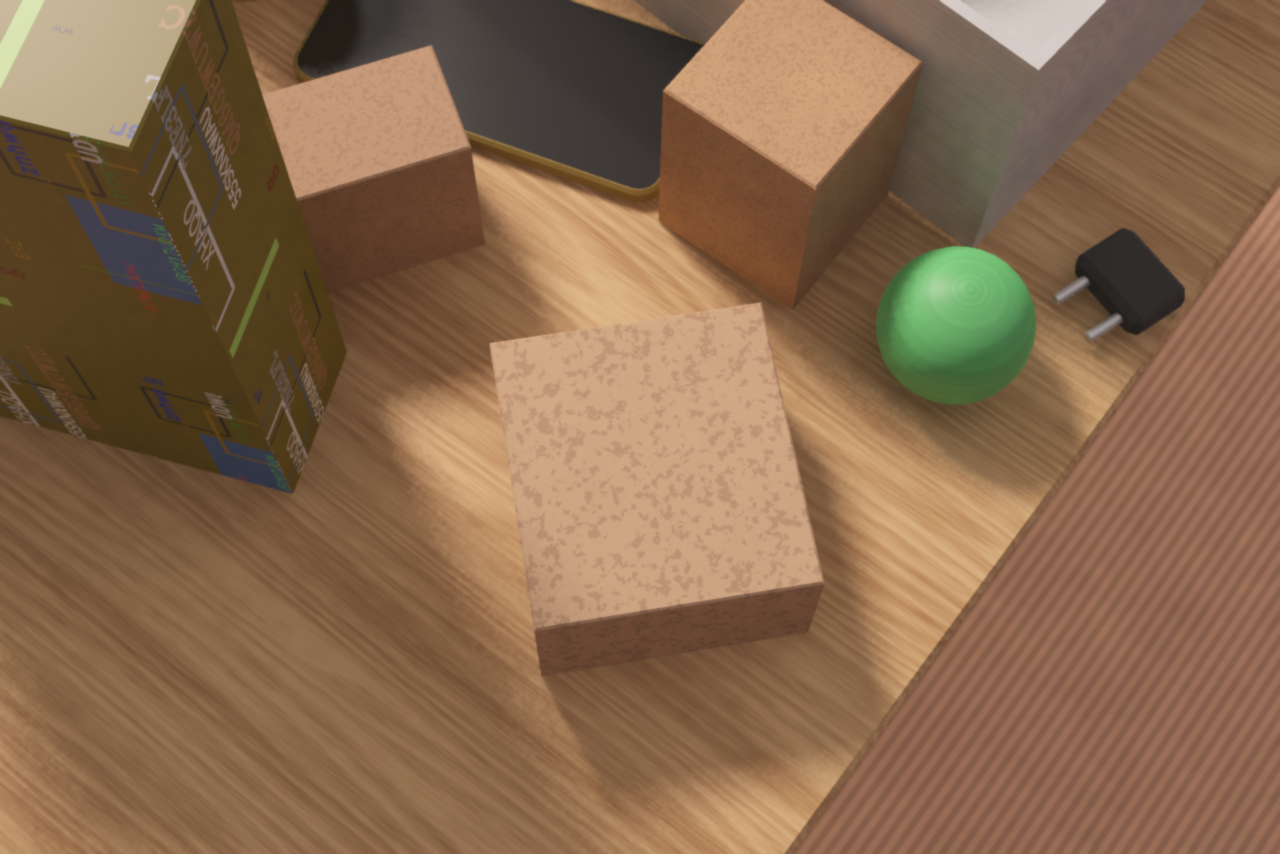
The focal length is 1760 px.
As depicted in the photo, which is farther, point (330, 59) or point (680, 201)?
point (330, 59)

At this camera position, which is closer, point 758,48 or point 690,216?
point 758,48

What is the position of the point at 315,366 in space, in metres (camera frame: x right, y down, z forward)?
(-0.115, -0.021, 0.622)

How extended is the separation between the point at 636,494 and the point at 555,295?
120 mm

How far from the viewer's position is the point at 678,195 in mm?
653

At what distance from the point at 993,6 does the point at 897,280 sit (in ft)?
0.53

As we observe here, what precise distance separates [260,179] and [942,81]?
0.787ft

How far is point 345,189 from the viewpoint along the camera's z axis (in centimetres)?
60.9

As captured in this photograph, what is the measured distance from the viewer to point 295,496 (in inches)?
25.00

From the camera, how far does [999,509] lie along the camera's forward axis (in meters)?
0.64

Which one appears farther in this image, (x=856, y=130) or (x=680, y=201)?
(x=680, y=201)

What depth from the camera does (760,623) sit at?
0.59 metres

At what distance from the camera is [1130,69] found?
692 millimetres

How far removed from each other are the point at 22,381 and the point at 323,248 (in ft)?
0.37

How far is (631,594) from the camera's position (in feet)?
1.85

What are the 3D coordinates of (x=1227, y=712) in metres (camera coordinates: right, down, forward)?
(0.505, 0.245, 1.511)

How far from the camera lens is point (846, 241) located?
2.209 ft
